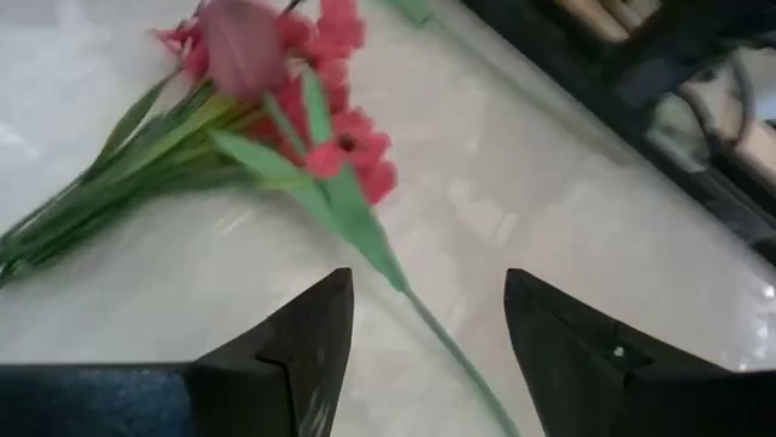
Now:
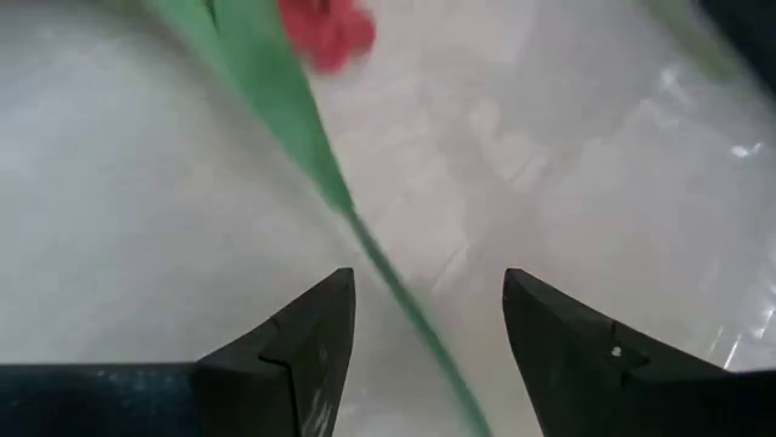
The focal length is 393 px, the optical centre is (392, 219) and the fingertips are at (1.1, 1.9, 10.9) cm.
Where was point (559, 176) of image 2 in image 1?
[525, 233]
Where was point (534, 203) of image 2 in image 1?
[510, 255]
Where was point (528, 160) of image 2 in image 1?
[500, 222]
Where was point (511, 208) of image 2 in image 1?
[492, 263]
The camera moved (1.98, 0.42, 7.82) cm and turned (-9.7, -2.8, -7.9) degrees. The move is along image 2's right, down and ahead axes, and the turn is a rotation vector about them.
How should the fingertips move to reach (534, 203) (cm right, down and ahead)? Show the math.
Match in image 1: (510, 255)
Lens distortion: small
Corrected for the turn = (510, 255) rotated by (9.7, 2.8, 7.9) degrees = (529, 206)
Disparity in x = 529 - 534 = -5 px, too small to triangulate
Depth by eye ≈ 16.7 cm
Right of the camera = (x - centre x) · depth / focal length = (534 - 392) · 16.7 / 393 = 6.0 cm
Down from the camera = (y - centre y) · depth / focal length = (203 - 219) · 16.7 / 393 = -0.7 cm
From the fingertips = (right, down, depth) - fingertips = (6.0, -0.7, 16.7) - (1.1, 1.9, 10.9) = (4.9, -2.6, 5.8) cm
Is that point where the fingertips would close? no
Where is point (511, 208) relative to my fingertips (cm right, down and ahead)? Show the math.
Match in image 1: (492, 263)
Lens distortion: small
Corrected for the turn = (492, 263) rotated by (9.7, 2.8, 7.9) degrees = (509, 211)
Disparity in y = 211 - 208 = 3 px, too small to triangulate
Depth by eye ≈ 16.2 cm
Right of the camera = (x - centre x) · depth / focal length = (511 - 392) · 16.2 / 393 = 4.9 cm
Down from the camera = (y - centre y) · depth / focal length = (208 - 219) · 16.2 / 393 = -0.5 cm
From the fingertips = (right, down, depth) - fingertips = (4.9, -0.5, 16.2) - (1.1, 1.9, 10.9) = (3.8, -2.4, 5.3) cm
Is that point where the fingertips would close? no
